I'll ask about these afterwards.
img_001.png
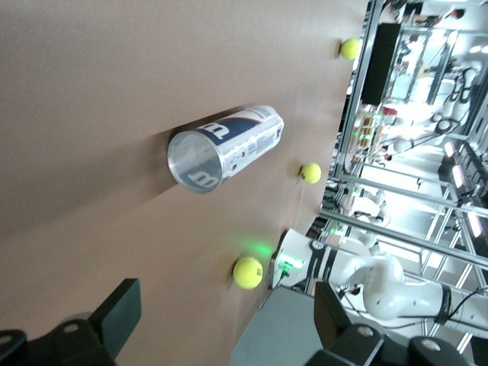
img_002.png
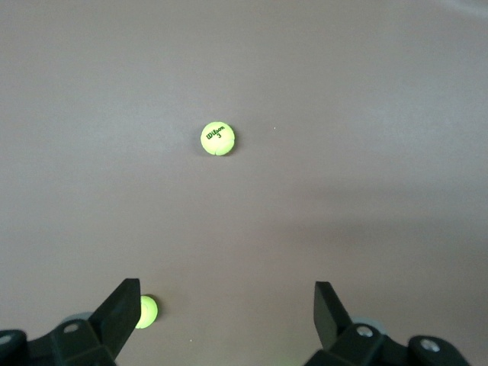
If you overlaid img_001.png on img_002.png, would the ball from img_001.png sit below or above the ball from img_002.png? Below.
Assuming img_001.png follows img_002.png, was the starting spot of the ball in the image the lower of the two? No.
